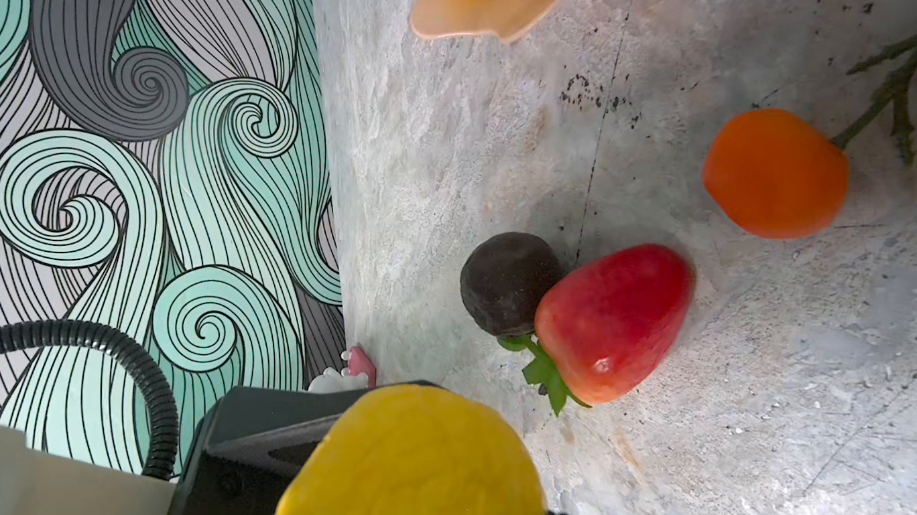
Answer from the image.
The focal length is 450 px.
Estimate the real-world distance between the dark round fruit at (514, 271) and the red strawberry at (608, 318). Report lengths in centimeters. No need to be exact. about 6 centimeters
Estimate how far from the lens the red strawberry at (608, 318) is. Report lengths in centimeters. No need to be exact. about 20 centimeters
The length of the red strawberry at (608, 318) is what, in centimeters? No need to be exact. about 8 centimeters
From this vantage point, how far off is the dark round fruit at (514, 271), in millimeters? about 244 millimeters
